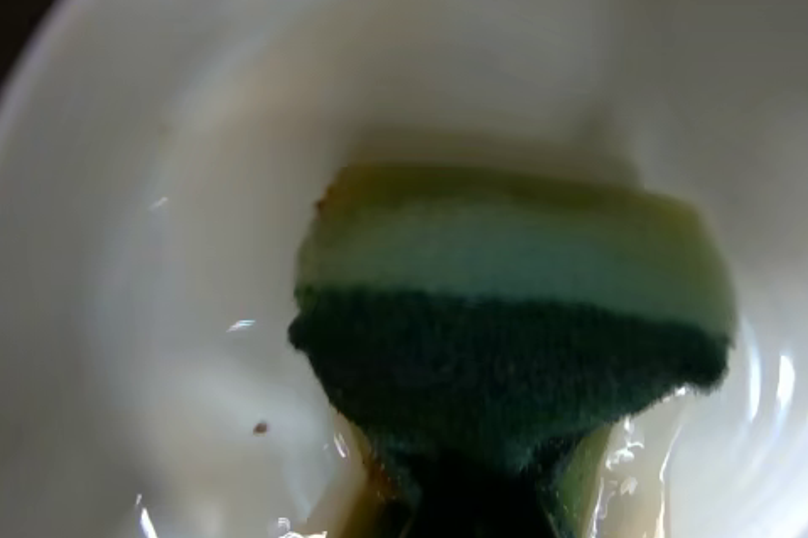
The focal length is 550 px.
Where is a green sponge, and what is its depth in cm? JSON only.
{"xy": [513, 297], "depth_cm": 8.5}
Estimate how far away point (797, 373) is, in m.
0.111
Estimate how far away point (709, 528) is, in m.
0.119
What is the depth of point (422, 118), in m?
0.086
